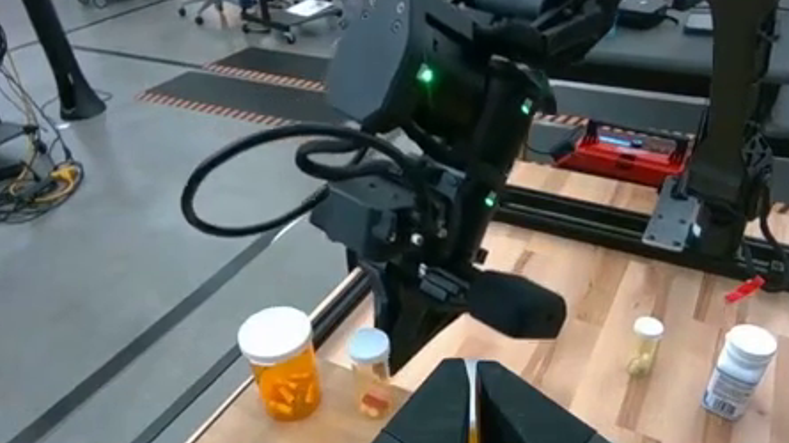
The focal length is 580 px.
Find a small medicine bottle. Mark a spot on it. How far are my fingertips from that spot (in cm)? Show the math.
Where the fingertips would meet: pixel (473, 383), depth ≈ 11.0 cm
Small medicine bottle: pixel (275, 334), depth ≈ 35.4 cm
Forward = object depth - fingertip depth = 35.4 - 11.0 = 24.4 cm
Right of the fingertips ≈ -9.9 cm
Down from the fingertips ≈ 1.2 cm
Straight-line distance = √(forward² + right² + down²) = √(24.4² + (-9.9)² + 1.2²) = 26.4 cm
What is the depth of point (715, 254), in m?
0.697
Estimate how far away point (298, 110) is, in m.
3.262
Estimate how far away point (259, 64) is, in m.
3.878
